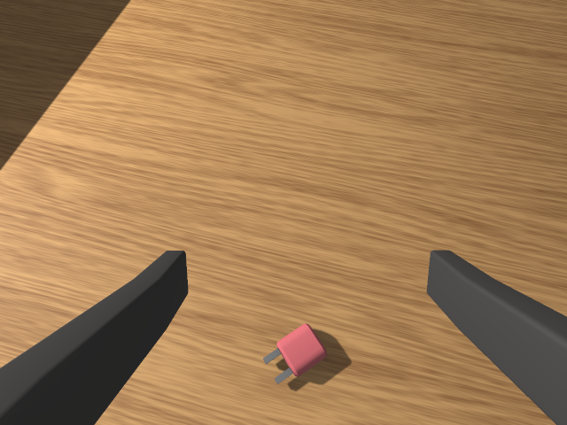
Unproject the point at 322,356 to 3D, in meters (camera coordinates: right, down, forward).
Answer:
(0.039, 0.145, 0.358)

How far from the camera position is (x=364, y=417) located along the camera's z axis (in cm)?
34.9

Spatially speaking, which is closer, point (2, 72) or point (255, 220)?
point (255, 220)

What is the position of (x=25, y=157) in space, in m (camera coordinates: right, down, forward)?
(-0.359, -0.077, 0.493)

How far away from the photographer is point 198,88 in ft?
1.843

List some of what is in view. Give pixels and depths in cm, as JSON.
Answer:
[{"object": "plug", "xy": [299, 351], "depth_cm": 35.6}]

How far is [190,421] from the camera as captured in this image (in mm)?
345

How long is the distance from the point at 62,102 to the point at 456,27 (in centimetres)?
68.3

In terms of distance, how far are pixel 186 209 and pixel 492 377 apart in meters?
0.394

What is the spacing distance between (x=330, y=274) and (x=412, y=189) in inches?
6.62

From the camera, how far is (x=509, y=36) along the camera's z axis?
0.636 m

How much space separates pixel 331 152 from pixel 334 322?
236 mm

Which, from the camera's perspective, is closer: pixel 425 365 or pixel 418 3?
pixel 425 365

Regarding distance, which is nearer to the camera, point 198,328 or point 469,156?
point 198,328

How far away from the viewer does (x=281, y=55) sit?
1.978 feet

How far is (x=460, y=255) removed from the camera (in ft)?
1.419

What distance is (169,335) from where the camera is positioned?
0.383m

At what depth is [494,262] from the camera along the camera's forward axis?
429 mm
